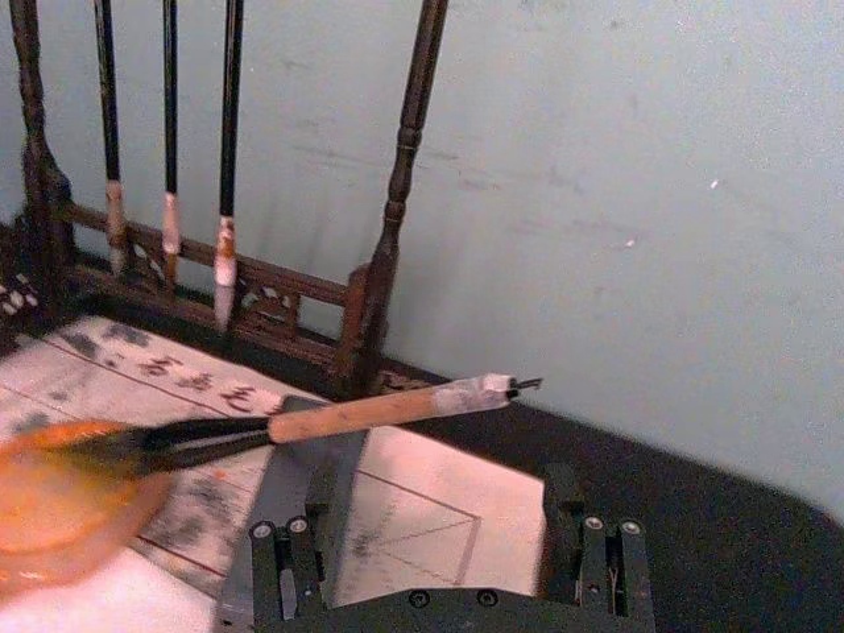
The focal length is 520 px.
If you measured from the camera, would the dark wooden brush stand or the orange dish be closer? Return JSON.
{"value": "orange dish"}

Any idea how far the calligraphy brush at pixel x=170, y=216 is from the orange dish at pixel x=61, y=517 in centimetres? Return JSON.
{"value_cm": 17.7}

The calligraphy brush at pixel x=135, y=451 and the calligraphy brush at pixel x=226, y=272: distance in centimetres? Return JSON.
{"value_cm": 11.7}

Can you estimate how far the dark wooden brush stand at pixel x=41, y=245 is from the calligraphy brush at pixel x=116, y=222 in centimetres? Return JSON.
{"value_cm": 7.8}

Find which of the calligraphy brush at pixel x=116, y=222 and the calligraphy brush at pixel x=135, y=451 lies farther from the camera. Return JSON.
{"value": "calligraphy brush at pixel x=116, y=222"}

